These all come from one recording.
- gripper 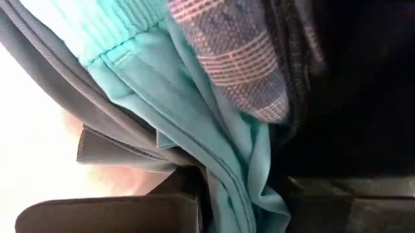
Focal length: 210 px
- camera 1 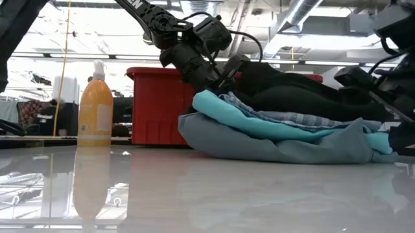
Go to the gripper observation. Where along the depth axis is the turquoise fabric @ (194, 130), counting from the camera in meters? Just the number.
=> 0.075
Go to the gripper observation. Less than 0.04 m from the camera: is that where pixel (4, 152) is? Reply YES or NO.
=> NO
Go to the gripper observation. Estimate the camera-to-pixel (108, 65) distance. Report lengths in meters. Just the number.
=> 0.076
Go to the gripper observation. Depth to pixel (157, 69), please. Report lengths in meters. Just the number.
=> 0.077
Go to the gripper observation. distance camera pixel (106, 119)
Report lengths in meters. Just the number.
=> 0.089
